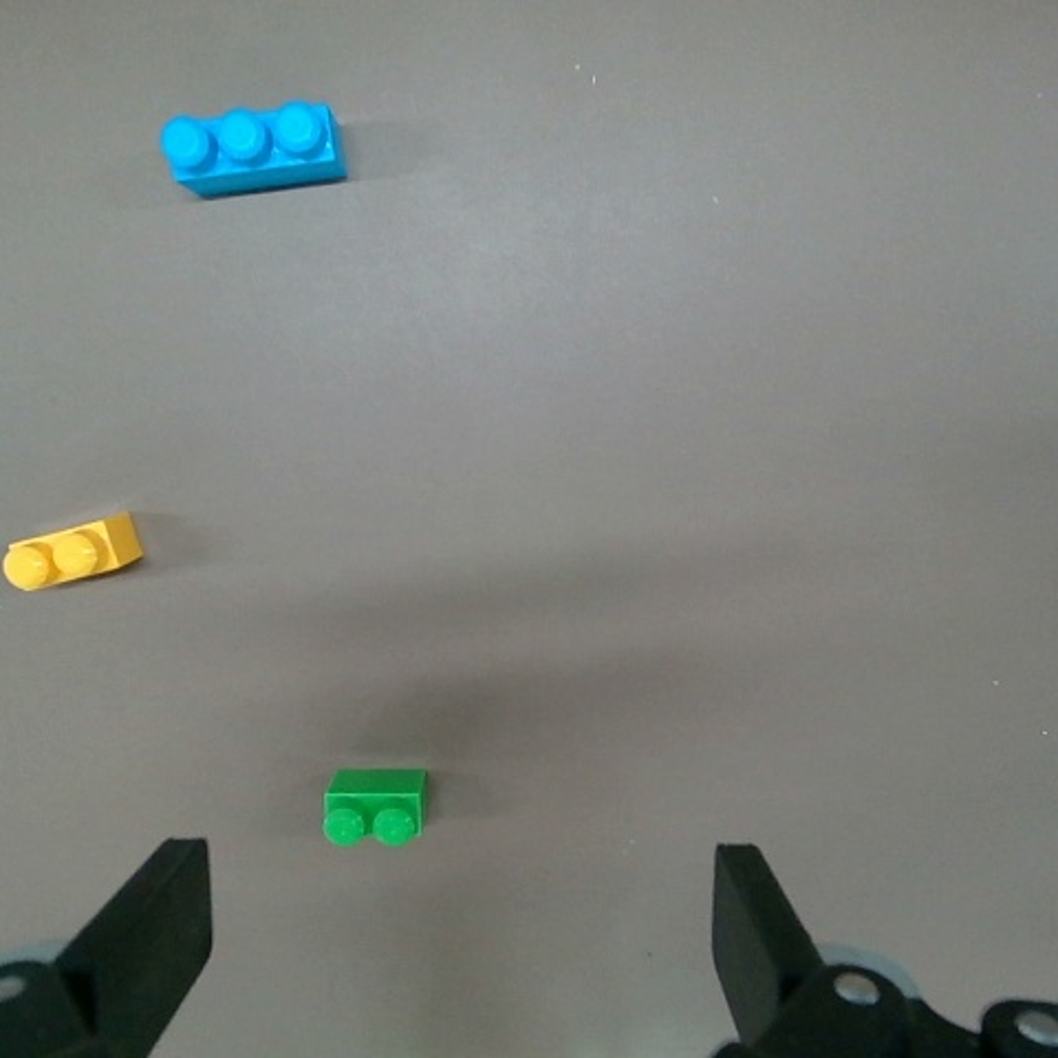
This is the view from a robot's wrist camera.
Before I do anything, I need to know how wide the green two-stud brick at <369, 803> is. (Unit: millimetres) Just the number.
64

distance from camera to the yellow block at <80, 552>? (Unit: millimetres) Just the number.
514

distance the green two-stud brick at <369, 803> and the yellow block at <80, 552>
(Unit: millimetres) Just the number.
238

